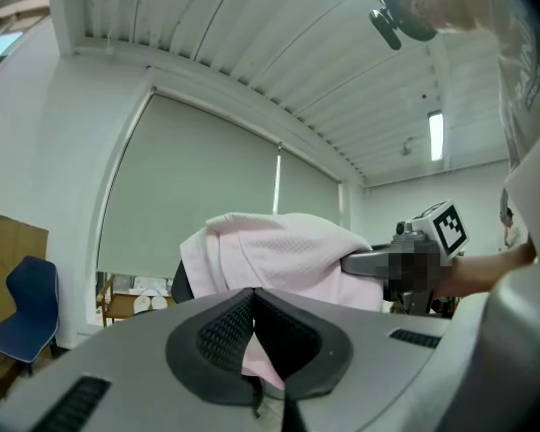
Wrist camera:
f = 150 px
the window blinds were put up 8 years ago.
1. Give me the depth of point column 223, row 143. In centimetres, please. Reply in plain English.
The camera is 158 centimetres from point column 223, row 143.
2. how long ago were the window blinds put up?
8 years ago
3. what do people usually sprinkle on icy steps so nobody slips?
salt or grit
4. Camera distance of the garment located at column 277, row 256, in centimetres? Reply in plain English.
The depth is 16 centimetres.
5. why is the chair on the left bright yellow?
it's not yellow, it's dark blue
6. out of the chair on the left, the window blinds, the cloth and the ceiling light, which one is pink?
cloth
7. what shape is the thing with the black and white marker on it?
it's shaped like a cube.
